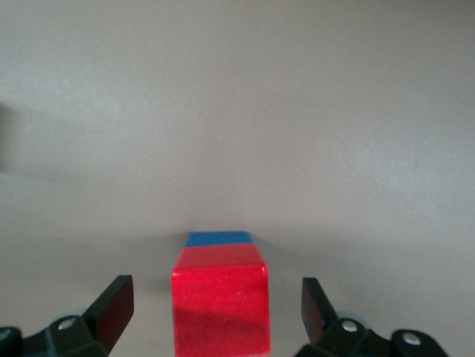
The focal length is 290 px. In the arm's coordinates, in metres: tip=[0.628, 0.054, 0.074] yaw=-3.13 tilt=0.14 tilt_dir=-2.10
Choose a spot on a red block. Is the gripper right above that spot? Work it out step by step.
Red block: pixel (221, 305)
Where the gripper would land: (220, 284)
Offset right in the image ≈ 0.000 m
Offset up in the image ≈ -0.006 m
Image right, in the arm's axes = (cos(yaw), sin(yaw)) = (cos(-3.13), sin(-3.13)) = (-1.000, -0.012)
Image up, in the arm's axes = (-sin(yaw), cos(yaw)) = (0.012, -1.000)
Move = offset right · image right + offset up · image up = 0.000 · (-1.000, -0.012) + (-0.006) · (0.012, -1.000) = (0.000, 0.006) m
Target = tip + move = (0.628, 0.054) + (0.000, 0.006) = (0.628, 0.060) m
Length of the move = √(0.000² + 0.006²) = 0.006 m
Lined up (within 0.02 m)? 0.006 < 0.02, so yes
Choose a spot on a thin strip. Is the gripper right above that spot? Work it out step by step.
Thin strip: pixel (218, 239)
Where the gripper would land: (220, 284)
Offset right in the image ≈ -0.001 m
Offset up in the image ≈ 0.016 m
Image right, in the arm's axes = (cos(yaw), sin(yaw)) = (cos(-3.13), sin(-3.13)) = (-1.000, -0.012)
Image up, in the arm's axes = (-sin(yaw), cos(yaw)) = (0.012, -1.000)
Move = offset right · image right + offset up · image up = -0.001 · (-1.000, -0.012) + 0.016 · (0.012, -1.000) = (0.001, -0.016) m
Target = tip + move = (0.628, 0.054) + (0.001, -0.016) = (0.629, 0.038) m
Length of the move = √(0.001² + (-0.016)²) = 0.016 m
Lined up (within 0.02 m)? 0.016 < 0.02, so yes
